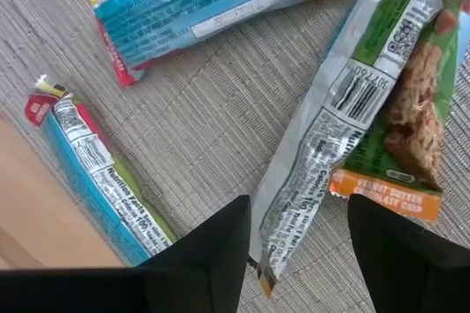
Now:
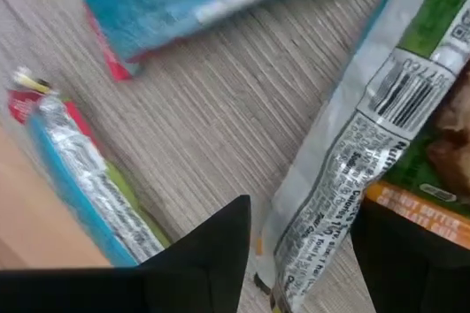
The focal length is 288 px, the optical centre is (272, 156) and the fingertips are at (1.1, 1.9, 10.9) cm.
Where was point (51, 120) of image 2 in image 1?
[64, 120]
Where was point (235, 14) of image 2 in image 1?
[226, 30]
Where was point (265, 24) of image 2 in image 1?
[251, 38]
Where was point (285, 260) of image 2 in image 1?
[268, 232]
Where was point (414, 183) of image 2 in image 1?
[381, 171]
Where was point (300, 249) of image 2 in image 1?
[280, 222]
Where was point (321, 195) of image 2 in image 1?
[296, 177]
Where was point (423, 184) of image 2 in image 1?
[388, 170]
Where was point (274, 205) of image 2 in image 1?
[260, 190]
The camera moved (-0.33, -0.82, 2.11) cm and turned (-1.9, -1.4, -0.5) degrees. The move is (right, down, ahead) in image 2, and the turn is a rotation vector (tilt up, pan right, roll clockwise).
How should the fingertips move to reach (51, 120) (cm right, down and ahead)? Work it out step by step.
Same point in image 1: (64, 120)
Lens distortion: small
With the camera's turn undone = (64, 120) rotated by (1.9, 1.4, 0.5) degrees = (74, 109)
Disparity in x = 74 - 51 = 23 px
Pixels from centre = 74 - 272 = -198 px
Depth = (focal length * move right - pixels from centre * move ahead) / disparity = (288 * (-0.33) - (-198) * 2.11) / 23 = (-95.04 - (-417.78)) / 23 = 322.74 / 23 = 14.0 cm
Right of the camera ≈ -10.9 cm
Down from the camera ≈ -1.8 cm
Offset = (right, down, depth) - fingertips = (-10.9, -1.8, 14.0) - (1.1, 1.9, 10.9) = (-12.0, -3.7, 3.1) cm
Between the fingers? no
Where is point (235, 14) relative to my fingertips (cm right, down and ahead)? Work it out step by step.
Same point in image 1: (226, 30)
Lens distortion: small
With the camera's turn undone = (226, 30) rotated by (1.9, 1.4, 0.5) degrees = (234, 19)
Disparity in y = 19 - 14 = 5 px, too small to triangulate
Depth by eye ≈ 11.1 cm
Right of the camera = (x - centre x) * depth / focal length = (235 - 272) * 11.1 / 288 = -1.4 cm
Down from the camera = (y - centre y) * depth / focal length = (14 - 156) * 11.1 / 288 = -5.5 cm
Offset = (right, down, depth) - fingertips = (-1.4, -5.5, 11.1) - (1.1, 1.9, 10.9) = (-2.5, -7.4, 0.2) cm
Between the fingers? no
